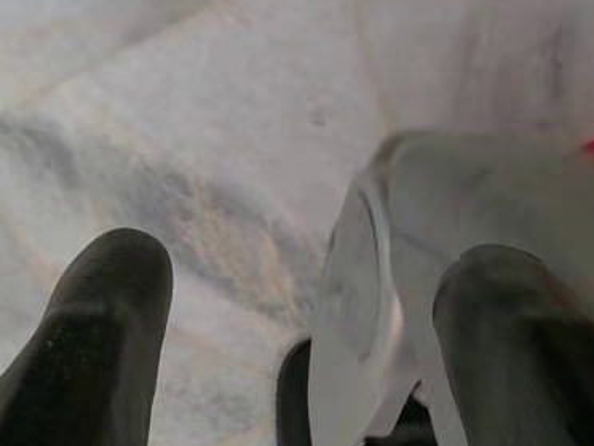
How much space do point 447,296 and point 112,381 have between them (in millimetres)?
55

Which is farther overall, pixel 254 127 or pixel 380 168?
pixel 254 127

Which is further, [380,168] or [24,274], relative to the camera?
[24,274]

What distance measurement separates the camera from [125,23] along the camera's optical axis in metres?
0.551

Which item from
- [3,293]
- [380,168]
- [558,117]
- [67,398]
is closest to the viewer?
[67,398]

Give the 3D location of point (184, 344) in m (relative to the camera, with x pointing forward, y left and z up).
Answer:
(0.525, 0.093, -0.100)

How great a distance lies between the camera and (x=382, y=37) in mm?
574

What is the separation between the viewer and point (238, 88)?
0.555m

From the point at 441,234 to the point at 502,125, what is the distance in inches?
17.43

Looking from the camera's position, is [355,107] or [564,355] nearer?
[564,355]

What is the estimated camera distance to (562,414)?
0.067 metres

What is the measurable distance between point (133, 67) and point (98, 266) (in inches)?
19.38

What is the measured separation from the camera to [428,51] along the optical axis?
1.893ft

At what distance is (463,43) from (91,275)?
551 millimetres

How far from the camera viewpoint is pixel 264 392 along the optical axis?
1.731 ft

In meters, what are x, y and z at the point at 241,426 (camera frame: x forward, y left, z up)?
(0.522, 0.046, -0.166)

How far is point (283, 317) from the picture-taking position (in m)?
0.538

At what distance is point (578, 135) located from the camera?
0.582 m

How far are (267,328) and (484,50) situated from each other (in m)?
0.307

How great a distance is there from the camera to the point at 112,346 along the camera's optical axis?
6.8cm

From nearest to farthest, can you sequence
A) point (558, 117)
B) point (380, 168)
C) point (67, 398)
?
point (67, 398) < point (380, 168) < point (558, 117)

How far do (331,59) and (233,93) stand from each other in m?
0.089

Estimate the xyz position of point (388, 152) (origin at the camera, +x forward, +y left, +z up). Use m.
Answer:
(0.224, -0.030, 0.023)
